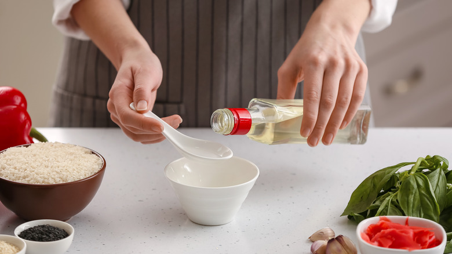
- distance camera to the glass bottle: 846 mm
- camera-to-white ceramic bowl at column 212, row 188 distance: 721 mm
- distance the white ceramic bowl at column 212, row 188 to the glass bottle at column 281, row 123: 161 mm
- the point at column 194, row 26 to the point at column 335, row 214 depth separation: 295 mm
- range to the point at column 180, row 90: 1111 mm
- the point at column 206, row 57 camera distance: 1090 mm
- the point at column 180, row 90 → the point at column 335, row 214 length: 406 mm
